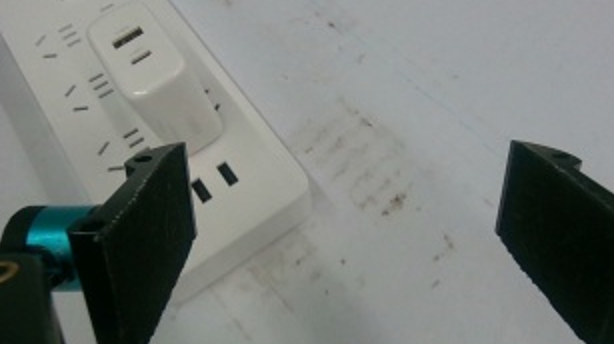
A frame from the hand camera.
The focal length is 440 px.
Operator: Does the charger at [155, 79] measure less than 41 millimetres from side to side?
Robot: Yes
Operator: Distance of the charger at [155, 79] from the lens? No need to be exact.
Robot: Somewhere near 16 centimetres.
